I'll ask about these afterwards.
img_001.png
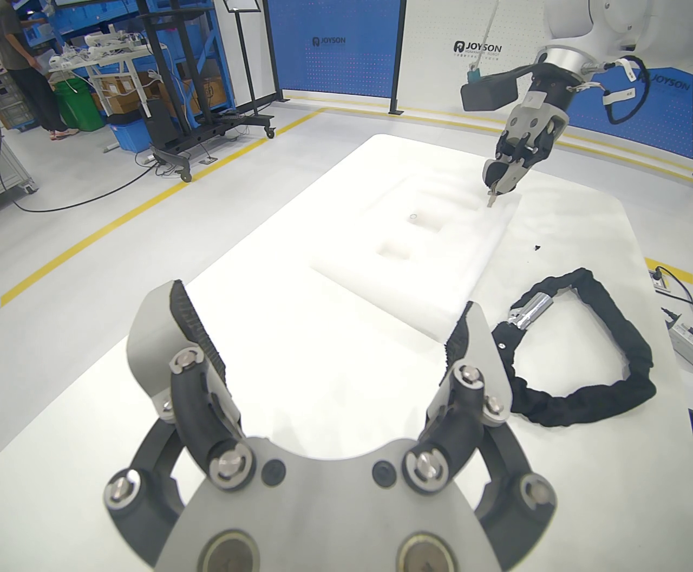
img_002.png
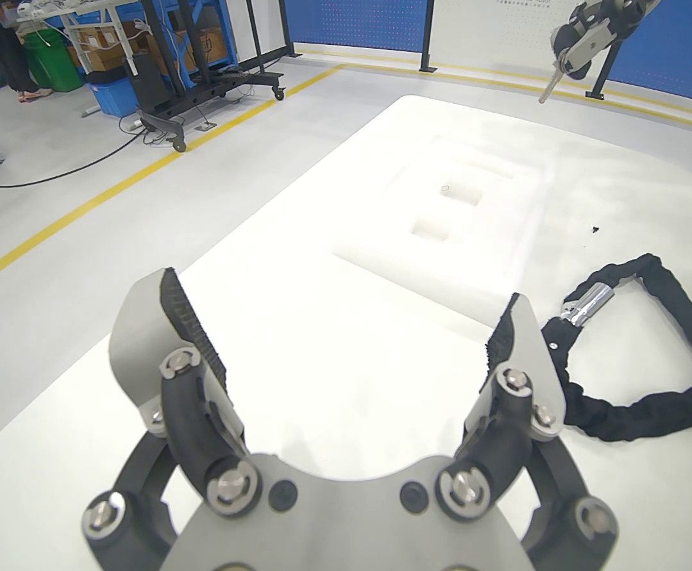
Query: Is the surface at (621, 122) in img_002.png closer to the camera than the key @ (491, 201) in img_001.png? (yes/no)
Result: No
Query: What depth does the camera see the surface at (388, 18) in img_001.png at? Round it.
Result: 2.2 m
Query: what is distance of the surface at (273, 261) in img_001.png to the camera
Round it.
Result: 0.4 m
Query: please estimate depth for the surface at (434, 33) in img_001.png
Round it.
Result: 2.2 m
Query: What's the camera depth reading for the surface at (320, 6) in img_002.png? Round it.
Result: 2.8 m
